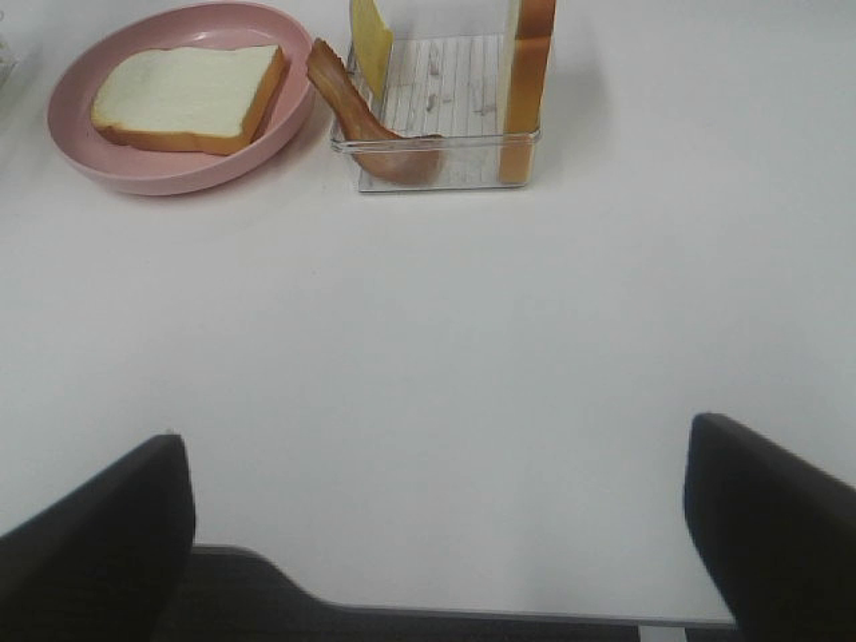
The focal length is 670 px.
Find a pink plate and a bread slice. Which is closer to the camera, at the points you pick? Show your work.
Pink plate: pixel (224, 26), depth ≈ 56.2 cm
Bread slice: pixel (185, 99), depth ≈ 49.0 cm
Comparison: 49.0 < 56.2
Answer: bread slice
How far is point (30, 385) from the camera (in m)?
0.40
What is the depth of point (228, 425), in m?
0.37
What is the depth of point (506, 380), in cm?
36.5
